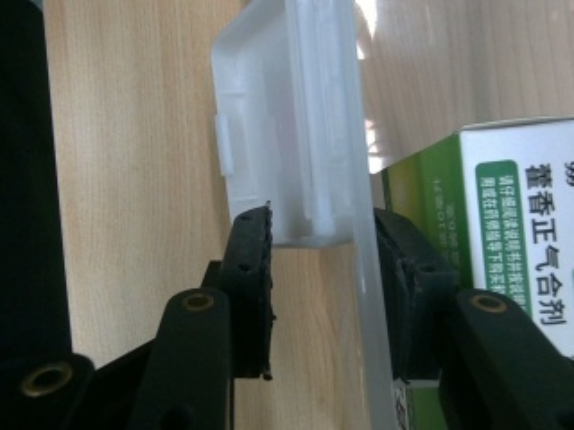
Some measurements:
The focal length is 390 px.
Give me the range from the camera to pixel (x=406, y=210).
Options: 4.3 in | 6.6 in
4.3 in
Estimate the camera's range to pixel (x=243, y=131).
Options: 2.7 in | 4.8 in
4.8 in
Can you see whether pixel (x=52, y=99) or pixel (x=8, y=325) is farther from the camera?
Options: pixel (x=8, y=325) | pixel (x=52, y=99)
pixel (x=8, y=325)
Find the distance between pixel (x=345, y=296) and the camera.
Options: 3.3 in | 31.6 in | 6.9 in | 14.8 in
6.9 in
If you stretched a string from pixel (x=52, y=99) straight to pixel (x=135, y=158), how long would it be?
Options: 3.8 in | 1.8 in | 0.4 in | 0.9 in
1.8 in
Not the pixel distance, the real one: how far is pixel (x=26, y=79) from pixel (x=406, y=210)?
Options: 2.5 in | 6.2 in | 4.0 in | 9.8 in
9.8 in
